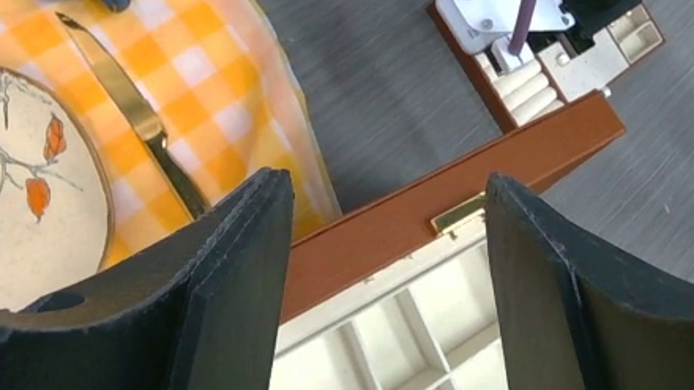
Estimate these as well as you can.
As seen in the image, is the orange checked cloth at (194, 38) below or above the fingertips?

The orange checked cloth at (194, 38) appears above the fingertips in the image.

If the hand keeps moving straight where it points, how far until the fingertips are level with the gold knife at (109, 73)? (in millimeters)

225 mm in the pointing direction.

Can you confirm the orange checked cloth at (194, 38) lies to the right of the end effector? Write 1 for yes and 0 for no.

0

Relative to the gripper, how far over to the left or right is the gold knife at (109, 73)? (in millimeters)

207 mm to the left or so.

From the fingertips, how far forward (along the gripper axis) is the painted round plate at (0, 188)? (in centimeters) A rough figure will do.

Something like 14 cm.

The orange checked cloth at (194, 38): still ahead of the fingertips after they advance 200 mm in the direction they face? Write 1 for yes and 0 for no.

1

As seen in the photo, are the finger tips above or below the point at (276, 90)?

The finger tips appear below the point at (276, 90) in the photo.

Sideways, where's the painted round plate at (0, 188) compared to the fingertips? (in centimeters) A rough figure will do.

26 cm to the left to line up with the painted round plate at (0, 188).

